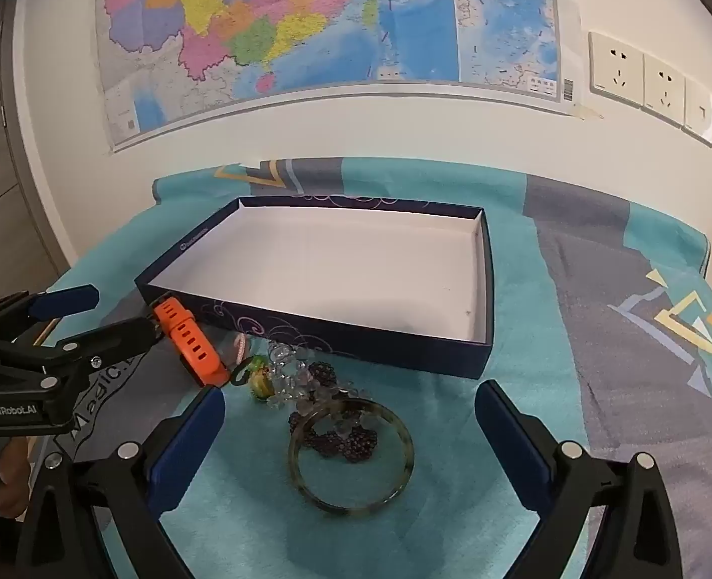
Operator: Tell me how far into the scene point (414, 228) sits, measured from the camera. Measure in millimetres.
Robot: 313 millimetres.
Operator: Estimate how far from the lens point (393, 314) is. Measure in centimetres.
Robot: 22.1 centimetres.
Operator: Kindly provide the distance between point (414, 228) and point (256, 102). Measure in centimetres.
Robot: 32.8 centimetres.
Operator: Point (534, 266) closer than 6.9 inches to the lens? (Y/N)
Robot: N.
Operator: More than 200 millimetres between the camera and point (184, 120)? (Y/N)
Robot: Y.
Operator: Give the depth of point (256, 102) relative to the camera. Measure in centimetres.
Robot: 40.0 centimetres.
